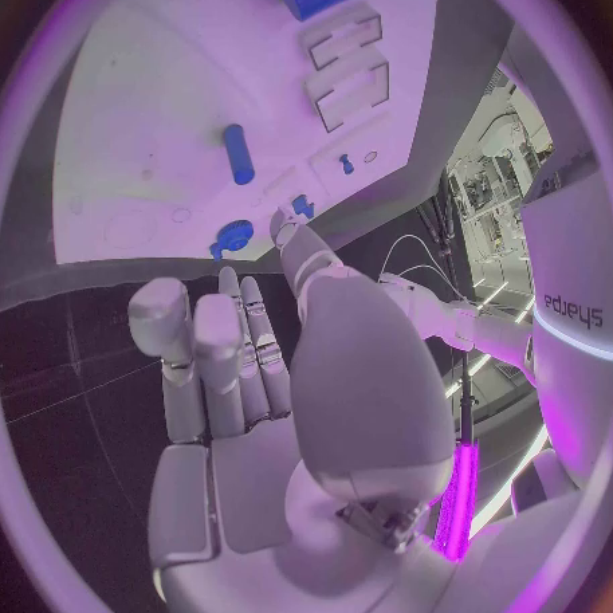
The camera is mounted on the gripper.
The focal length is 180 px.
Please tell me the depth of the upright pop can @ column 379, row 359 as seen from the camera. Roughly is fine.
I don't see the upright pop can anywhere in the frame.
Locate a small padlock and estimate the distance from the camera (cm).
I can't tell, because I don't see any small padlock.
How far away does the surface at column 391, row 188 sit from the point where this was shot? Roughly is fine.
37 centimetres
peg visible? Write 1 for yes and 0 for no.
1
